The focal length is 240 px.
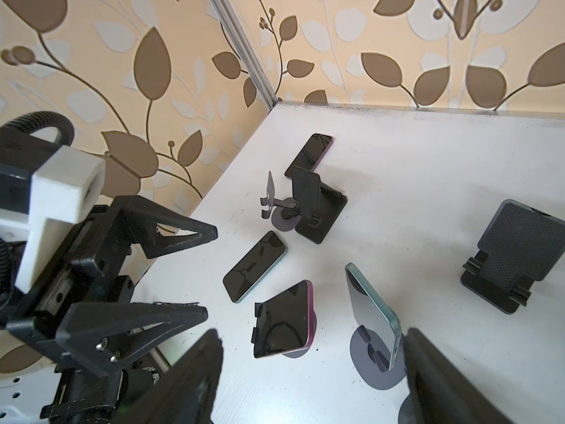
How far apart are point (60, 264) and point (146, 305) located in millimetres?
65

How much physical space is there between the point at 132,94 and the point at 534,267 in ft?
2.62

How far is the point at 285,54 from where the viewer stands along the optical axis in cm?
68.1

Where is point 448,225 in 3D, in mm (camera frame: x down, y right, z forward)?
(22, 285, 378)

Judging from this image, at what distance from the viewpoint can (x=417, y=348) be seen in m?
0.08

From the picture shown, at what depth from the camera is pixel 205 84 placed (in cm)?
71.4

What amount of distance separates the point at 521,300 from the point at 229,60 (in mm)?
844

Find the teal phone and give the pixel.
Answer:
(372, 311)

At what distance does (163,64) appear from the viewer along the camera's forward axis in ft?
2.06

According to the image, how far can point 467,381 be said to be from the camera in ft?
0.21

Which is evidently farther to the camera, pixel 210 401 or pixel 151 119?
pixel 151 119

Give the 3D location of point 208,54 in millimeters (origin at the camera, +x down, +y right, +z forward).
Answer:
(-417, -206, 695)

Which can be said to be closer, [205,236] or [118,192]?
[205,236]

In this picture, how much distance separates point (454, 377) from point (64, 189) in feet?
0.64

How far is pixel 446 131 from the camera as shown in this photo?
1.544ft

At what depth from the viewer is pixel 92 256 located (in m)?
0.19

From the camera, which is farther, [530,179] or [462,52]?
[462,52]

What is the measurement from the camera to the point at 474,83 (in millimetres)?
451
